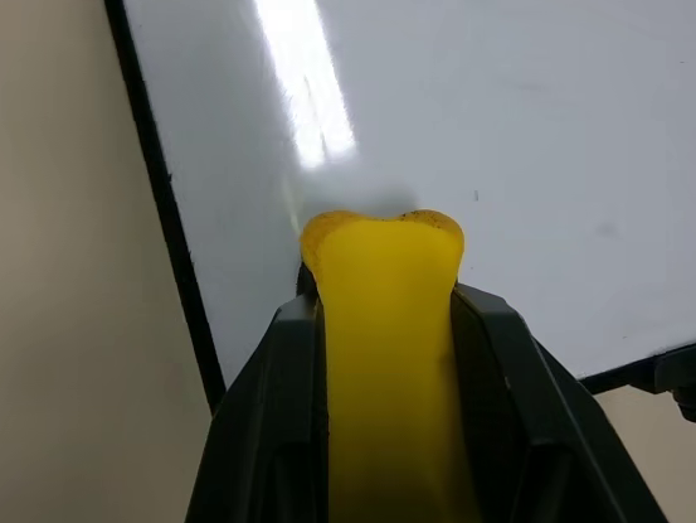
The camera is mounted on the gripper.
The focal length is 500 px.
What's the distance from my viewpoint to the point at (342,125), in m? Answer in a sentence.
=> Looking through the camera, the point at (342,125) is about 0.110 metres away.
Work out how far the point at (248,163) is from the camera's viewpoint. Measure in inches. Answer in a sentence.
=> Seen from the camera, the point at (248,163) lies at a depth of 4.2 inches.
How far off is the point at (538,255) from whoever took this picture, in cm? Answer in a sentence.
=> The distance between the lens and the point at (538,255) is 11.6 centimetres.
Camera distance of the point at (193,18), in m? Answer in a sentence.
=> The point at (193,18) sits 0.103 metres from the camera.
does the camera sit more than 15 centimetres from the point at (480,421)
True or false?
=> False.
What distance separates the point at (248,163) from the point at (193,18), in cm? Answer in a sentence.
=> Between the point at (248,163) and the point at (193,18), the distance is 3.2 centimetres.
